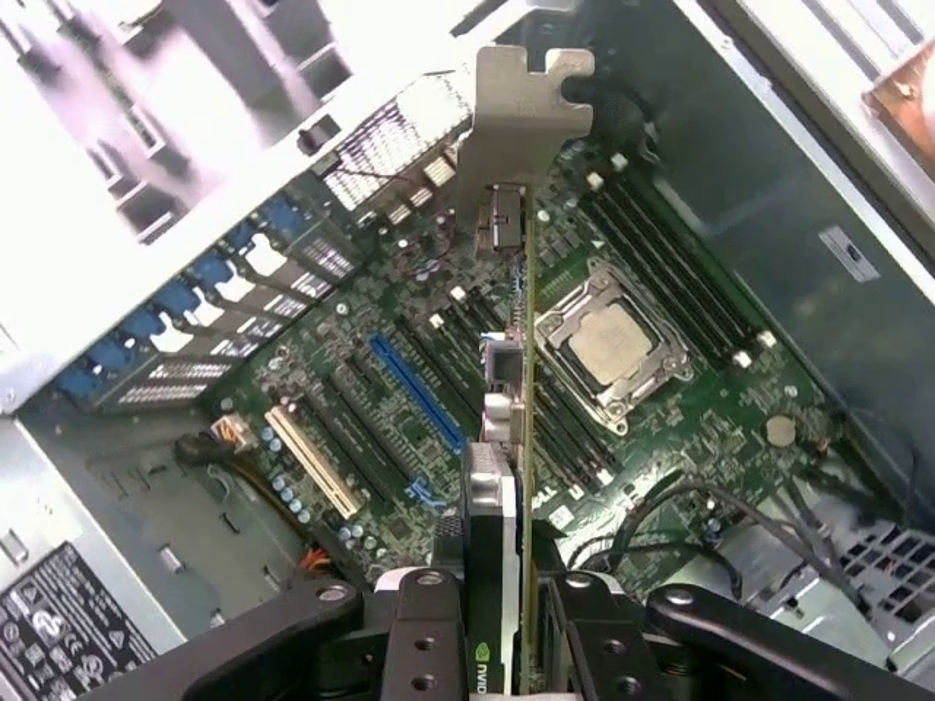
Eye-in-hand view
Please provide the camera-relative position of the processor socket as an (x, y, z) triple in inches, using the convention x right, y down, z forward.
3.8, -0.2, 14.6
Where in 3D space is the silver bracket, relative to the camera? Use the camera axes x right, y down, z forward and give the answer in inches.
0.5, -1.9, 4.6
